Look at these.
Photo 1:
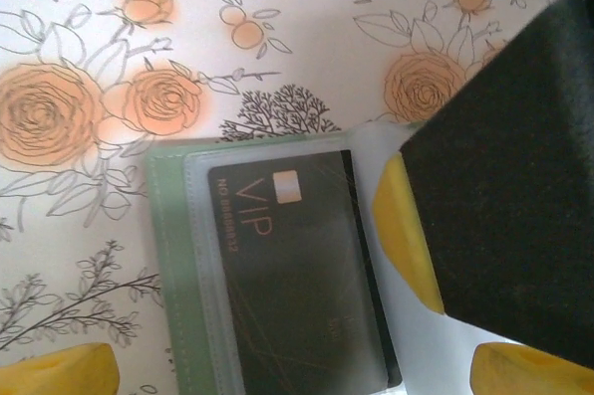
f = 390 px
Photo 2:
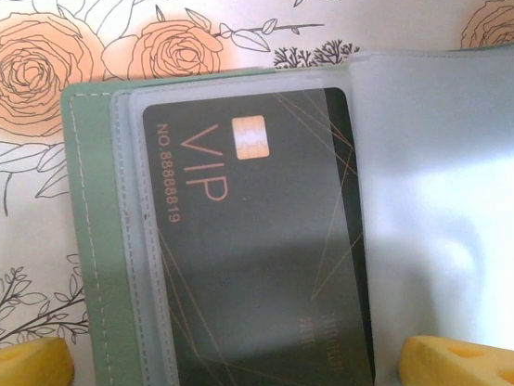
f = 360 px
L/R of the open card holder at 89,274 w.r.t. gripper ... left
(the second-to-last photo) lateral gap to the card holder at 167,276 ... 4.5 cm to the left
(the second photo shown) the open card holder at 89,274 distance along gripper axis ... 0.7 cm
